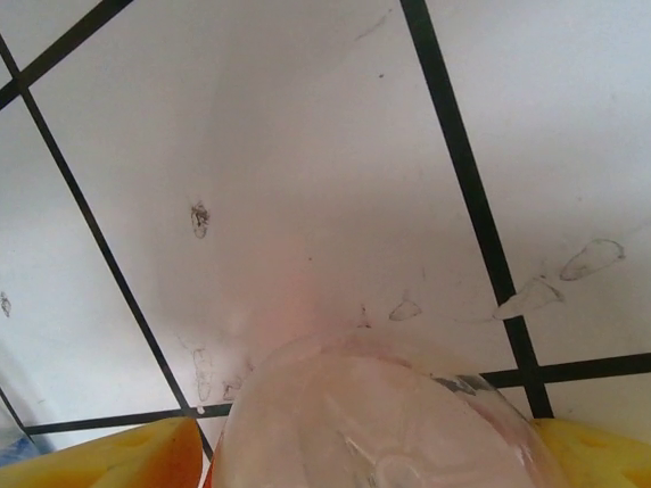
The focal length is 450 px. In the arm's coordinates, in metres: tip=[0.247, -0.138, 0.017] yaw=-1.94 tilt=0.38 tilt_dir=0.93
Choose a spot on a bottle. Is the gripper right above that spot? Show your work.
Bottle: pixel (14, 446)
Spot straight below the gripper: (361, 439)
Offset right in the picture ≈ -0.151 m
Offset up in the picture ≈ -0.061 m
Picture right, in the arm's axes = (cos(yaw), sin(yaw)) = (cos(-1.94), sin(-1.94)) = (-0.361, -0.933)
Picture up, in the arm's axes = (-sin(yaw), cos(yaw)) = (0.933, -0.361)
Move = offset right × picture right + offset up × picture up = -0.151 × (-0.361, -0.933) + (-0.061) × (0.933, -0.361) = (-0.002, 0.163) m
Target = tip + move = (0.247, -0.138) + (-0.002, 0.163) = (0.245, 0.025) m
Length of the move = √((-0.002)² + 0.163²) = 0.163 m
Lined up (within 0.02 m)? 0.163 ≥ 0.02, so no
